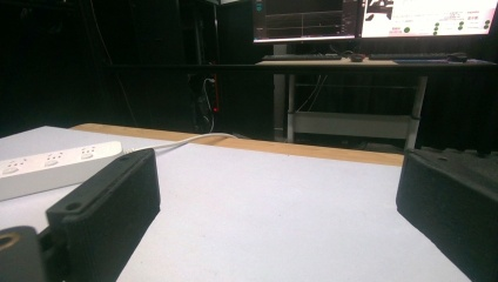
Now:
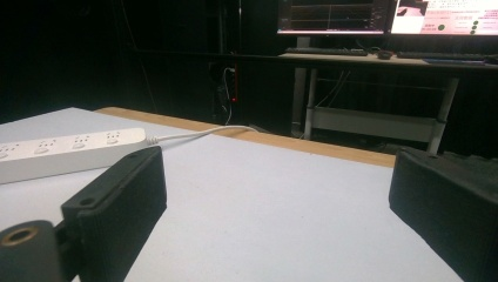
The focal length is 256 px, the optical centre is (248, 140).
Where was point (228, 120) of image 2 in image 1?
[211, 130]
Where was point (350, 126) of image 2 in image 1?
[331, 128]
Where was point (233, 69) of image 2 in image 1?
[212, 80]
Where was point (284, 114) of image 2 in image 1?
[266, 121]
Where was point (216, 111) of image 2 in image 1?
[198, 121]
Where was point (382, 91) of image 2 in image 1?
[358, 92]
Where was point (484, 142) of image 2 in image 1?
[456, 136]
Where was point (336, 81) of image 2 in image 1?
[314, 86]
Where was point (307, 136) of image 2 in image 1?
[290, 141]
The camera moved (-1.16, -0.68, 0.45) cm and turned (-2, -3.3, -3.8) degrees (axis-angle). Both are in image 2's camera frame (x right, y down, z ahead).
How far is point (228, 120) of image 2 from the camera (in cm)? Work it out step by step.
Same point in image 1: (211, 130)
Lens distortion: small
With the camera's turn undone = (211, 130) rotated by (2, 3.3, 3.8) degrees = (227, 119)
Parallax in x = 227 - 228 = -1 px, too small to triangulate
Estimated depth ≈ 219.4 cm
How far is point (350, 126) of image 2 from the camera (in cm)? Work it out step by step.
Same point in image 1: (331, 128)
Lens distortion: small
With the camera's turn undone = (331, 128) rotated by (2, 3.3, 3.8) degrees = (349, 125)
Parallax in x = 349 - 350 = -1 px, too small to triangulate
Estimated depth ≈ 170.1 cm
